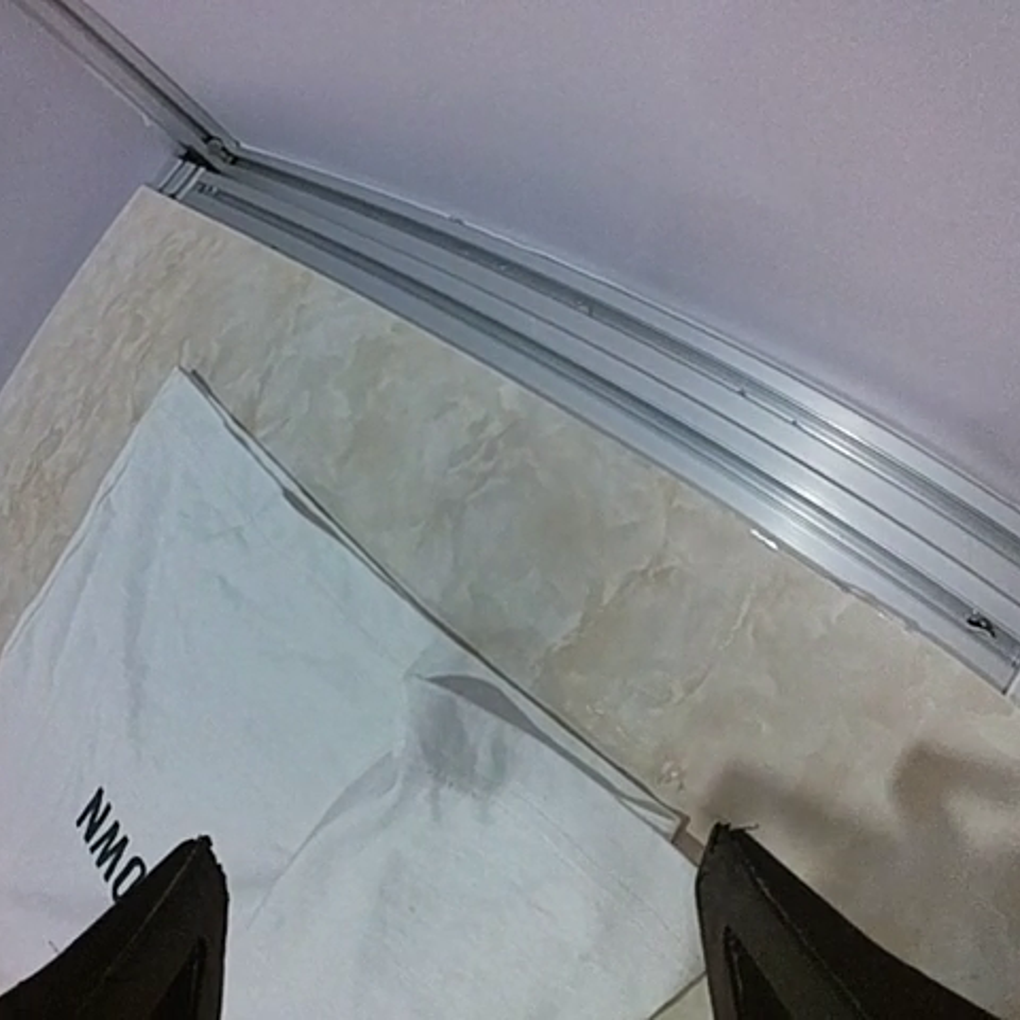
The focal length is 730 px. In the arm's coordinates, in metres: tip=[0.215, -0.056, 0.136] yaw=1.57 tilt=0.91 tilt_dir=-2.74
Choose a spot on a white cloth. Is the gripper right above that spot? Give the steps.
White cloth: pixel (211, 668)
Going straight down, the gripper lands at: (650, 821)
Gap right in the picture ≈ -0.184 m
Gap up in the picture ≈ 0.064 m
Picture right, in the arm's axes = (cos(yaw), sin(yaw)) = (cos(1.57), sin(1.57)) = (0.001, 1.000)
Picture up, in the arm's axes = (-sin(yaw), cos(yaw)) = (-1.000, 0.001)
Move = gap right × picture right + gap up × picture up = -0.184 × (0.001, 1.000) + 0.064 × (-1.000, 0.001) = (-0.064, -0.184) m
Goal = tip + move = (0.215, -0.056) + (-0.064, -0.184) = (0.151, -0.240) m
Length of the move = √((-0.064)² + (-0.184)²) = 0.195 m
Lined up (within 0.02 m)? 0.195 ≥ 0.02, so no
